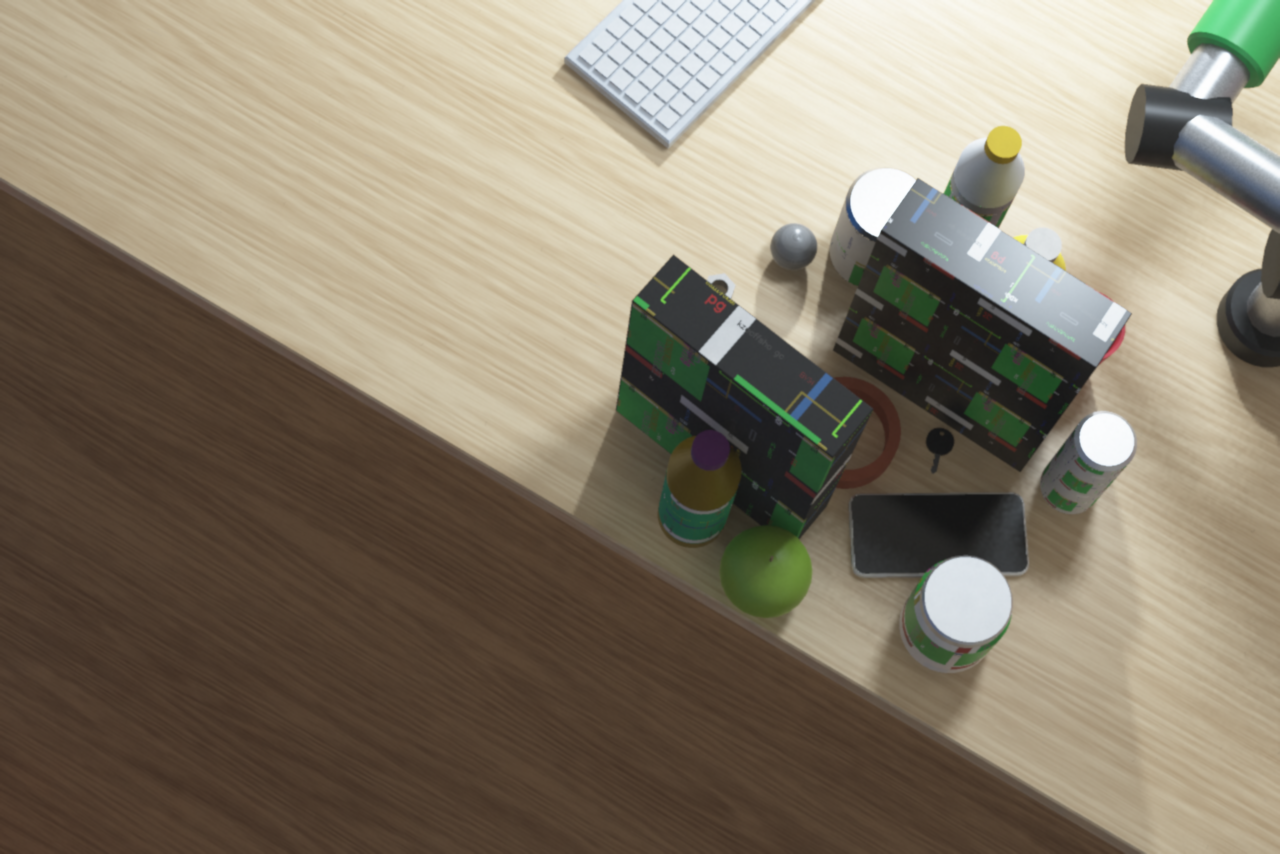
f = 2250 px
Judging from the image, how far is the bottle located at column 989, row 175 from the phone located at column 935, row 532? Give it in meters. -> 0.31 m
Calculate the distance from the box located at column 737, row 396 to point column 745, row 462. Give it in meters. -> 0.12 m
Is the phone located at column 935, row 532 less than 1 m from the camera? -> no
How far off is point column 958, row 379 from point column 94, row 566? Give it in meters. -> 1.29 m
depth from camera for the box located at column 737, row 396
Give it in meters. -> 1.75 m
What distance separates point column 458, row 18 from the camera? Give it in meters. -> 2.11 m
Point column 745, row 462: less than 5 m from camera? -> yes
